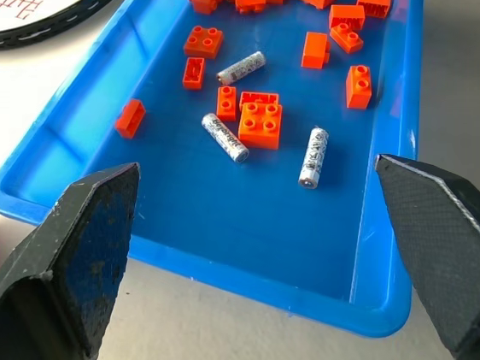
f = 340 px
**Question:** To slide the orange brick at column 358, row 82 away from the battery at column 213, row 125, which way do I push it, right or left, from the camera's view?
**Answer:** right

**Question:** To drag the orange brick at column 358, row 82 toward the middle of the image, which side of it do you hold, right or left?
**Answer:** left

